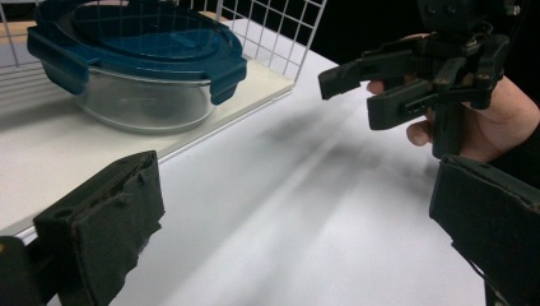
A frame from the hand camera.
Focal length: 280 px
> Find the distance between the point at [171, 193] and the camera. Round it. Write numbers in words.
Eight inches.
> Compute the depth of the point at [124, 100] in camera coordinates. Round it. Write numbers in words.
Eight inches.
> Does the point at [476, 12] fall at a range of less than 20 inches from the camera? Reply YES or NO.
YES.
